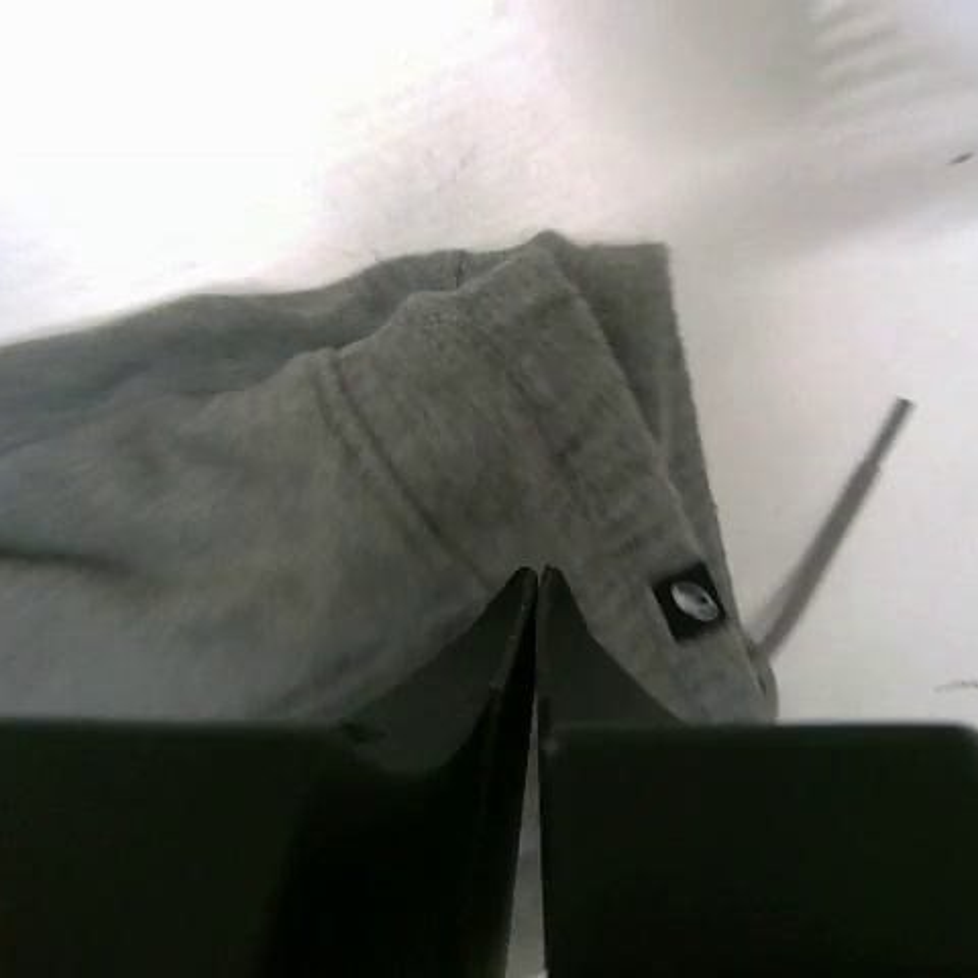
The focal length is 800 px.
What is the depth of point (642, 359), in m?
0.19
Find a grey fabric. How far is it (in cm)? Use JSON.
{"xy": [210, 504], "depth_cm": 16.9}
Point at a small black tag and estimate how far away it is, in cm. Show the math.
Position in the image: (695, 612)
Edge pixels: (665, 613), (715, 592)
Apparent size = √((715 - 665)² + (613 - 592)²) = 54 px
Actual size ≈ 1.2 cm
Distance = focal length · actual size / apparent size = 800 · 1.2 / 54 = 17.8 cm
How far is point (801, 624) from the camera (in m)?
0.24
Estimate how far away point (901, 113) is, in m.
0.19
